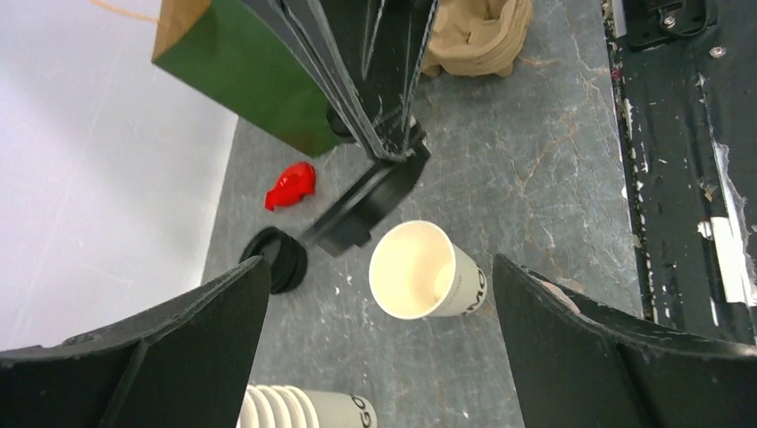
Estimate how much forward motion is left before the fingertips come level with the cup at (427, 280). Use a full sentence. Measured along the approach axis, the fingertips are short of the cup at (427, 280) by 5.1 in.
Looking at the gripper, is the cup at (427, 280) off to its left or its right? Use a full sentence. Relative to my fingers, the cup at (427, 280) is on my right.
